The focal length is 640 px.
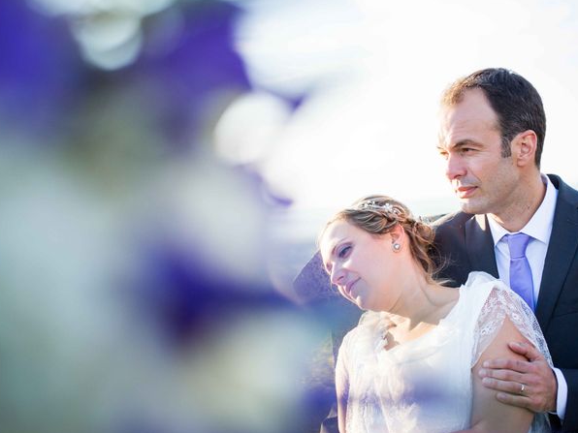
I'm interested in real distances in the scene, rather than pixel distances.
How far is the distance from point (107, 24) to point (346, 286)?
200 cm

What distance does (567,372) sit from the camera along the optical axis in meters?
2.55

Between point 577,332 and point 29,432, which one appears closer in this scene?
point 29,432

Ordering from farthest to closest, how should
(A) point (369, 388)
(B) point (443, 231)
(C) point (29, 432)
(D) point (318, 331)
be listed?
(B) point (443, 231) → (A) point (369, 388) → (D) point (318, 331) → (C) point (29, 432)

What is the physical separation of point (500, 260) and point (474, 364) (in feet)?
2.65

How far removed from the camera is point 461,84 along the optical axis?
123 inches

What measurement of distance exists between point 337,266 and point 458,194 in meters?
0.76

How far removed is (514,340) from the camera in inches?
93.3

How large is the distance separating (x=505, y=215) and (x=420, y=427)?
1132 millimetres

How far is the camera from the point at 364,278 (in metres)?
2.62

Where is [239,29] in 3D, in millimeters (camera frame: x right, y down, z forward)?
(-57, -212, 720)

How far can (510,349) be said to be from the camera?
2.34 m

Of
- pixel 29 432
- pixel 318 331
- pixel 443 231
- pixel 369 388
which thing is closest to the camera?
pixel 29 432

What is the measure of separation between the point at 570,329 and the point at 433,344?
69cm

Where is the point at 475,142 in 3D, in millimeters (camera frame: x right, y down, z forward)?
(879, -347, 2981)

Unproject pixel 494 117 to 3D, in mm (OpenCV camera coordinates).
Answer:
(980, -472, 3024)

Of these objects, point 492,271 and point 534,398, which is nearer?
point 534,398

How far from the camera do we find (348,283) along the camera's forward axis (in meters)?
2.60

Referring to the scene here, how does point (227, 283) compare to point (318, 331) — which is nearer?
point (227, 283)

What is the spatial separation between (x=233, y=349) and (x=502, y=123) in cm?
255

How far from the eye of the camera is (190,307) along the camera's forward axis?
29.2 inches

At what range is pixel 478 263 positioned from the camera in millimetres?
3029

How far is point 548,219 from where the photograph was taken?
9.92 ft
